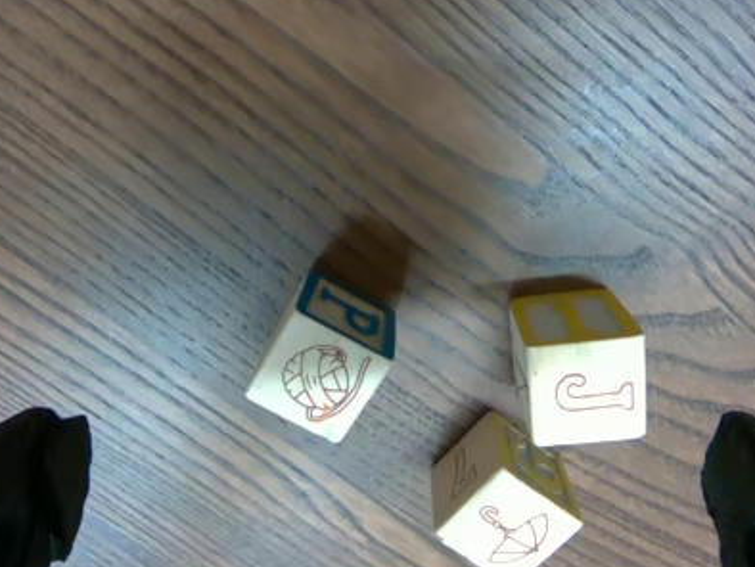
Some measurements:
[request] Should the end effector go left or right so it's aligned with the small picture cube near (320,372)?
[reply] That's left.
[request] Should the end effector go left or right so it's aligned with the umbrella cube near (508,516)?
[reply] That's right.
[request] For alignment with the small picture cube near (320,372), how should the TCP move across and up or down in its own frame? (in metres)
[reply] Move the gripper 0.013 metres left and 0.033 metres down.
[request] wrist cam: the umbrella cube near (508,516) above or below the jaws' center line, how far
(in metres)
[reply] A correction of 0.077 metres down.
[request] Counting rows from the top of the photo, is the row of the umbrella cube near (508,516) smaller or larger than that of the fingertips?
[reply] The row number is larger for the umbrella cube near (508,516).
